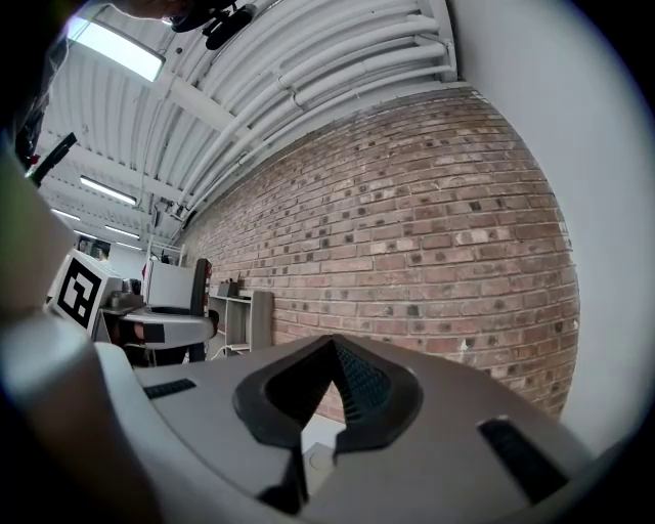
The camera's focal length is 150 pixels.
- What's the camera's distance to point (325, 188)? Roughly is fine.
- 80 cm
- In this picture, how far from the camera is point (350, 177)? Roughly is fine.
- 73 cm
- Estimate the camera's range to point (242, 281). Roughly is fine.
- 101 cm
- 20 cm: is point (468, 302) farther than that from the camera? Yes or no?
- yes
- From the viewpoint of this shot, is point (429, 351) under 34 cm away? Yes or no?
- no
